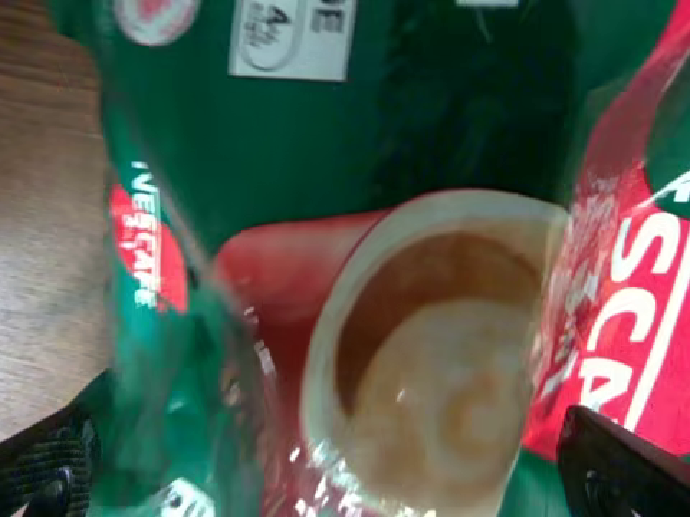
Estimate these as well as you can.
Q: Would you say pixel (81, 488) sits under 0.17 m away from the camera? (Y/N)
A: Y
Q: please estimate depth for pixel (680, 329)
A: 114 mm
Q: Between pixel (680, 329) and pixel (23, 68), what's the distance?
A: 212 mm
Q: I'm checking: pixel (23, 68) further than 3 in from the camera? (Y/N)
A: Y
